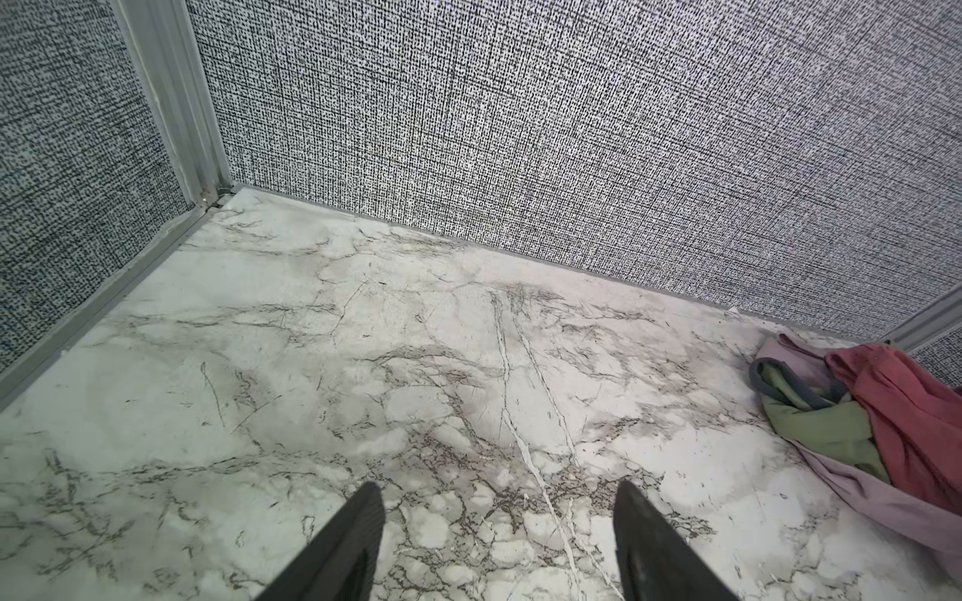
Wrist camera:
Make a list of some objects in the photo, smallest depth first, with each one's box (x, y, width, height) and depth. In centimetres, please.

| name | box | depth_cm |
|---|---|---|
| green cloth | [761, 365, 129, 119] | 36.5 |
| mauve cloth | [756, 334, 78, 56] | 48.8 |

